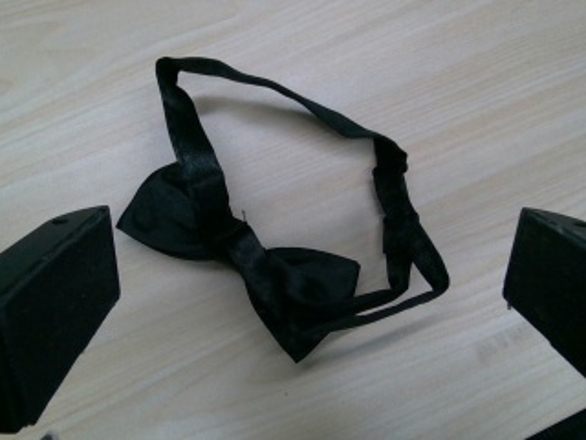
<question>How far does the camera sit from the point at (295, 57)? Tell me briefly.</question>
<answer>The estimated depth of the point at (295, 57) from the camera is 20cm.</answer>
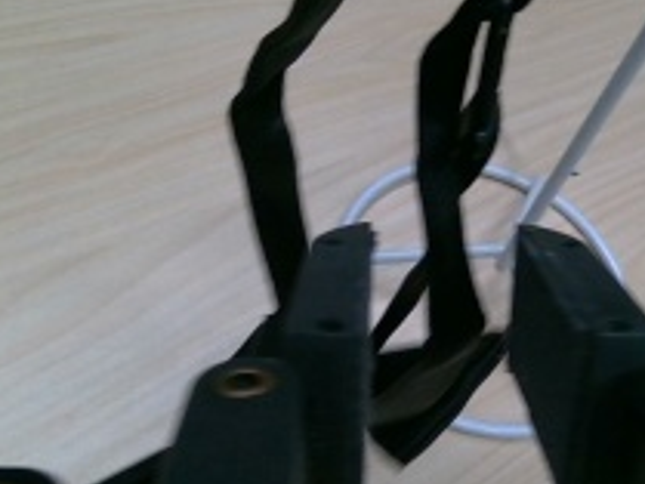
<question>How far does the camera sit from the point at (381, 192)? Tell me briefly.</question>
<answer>The estimated depth of the point at (381, 192) from the camera is 31cm.</answer>
